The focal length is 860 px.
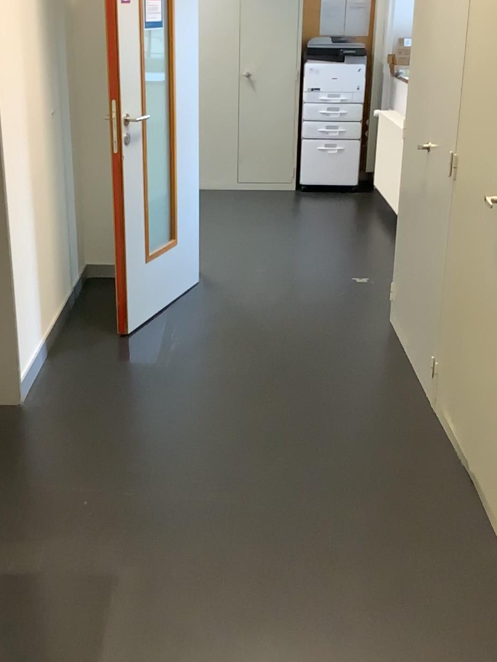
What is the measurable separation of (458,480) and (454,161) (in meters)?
1.11

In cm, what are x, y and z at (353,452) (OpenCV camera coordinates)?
(37, 42, 304)

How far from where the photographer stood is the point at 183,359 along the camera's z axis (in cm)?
378

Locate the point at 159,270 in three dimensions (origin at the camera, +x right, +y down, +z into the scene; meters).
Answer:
(-0.45, -0.31, 4.38)

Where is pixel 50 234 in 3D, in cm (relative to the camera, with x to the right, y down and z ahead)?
(-96, -47, 415)

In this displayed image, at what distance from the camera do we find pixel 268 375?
3634 millimetres

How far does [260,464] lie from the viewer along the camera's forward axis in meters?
2.96

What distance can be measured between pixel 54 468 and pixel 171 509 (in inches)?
18.7

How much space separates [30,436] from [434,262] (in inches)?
65.5

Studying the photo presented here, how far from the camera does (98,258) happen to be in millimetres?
4528

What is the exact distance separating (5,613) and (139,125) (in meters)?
2.41

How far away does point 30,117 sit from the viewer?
361 centimetres

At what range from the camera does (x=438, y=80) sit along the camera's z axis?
130 inches

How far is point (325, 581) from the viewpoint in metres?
2.37

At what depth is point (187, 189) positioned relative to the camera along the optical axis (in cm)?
464

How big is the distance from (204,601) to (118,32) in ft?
8.26

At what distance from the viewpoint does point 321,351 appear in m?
3.88
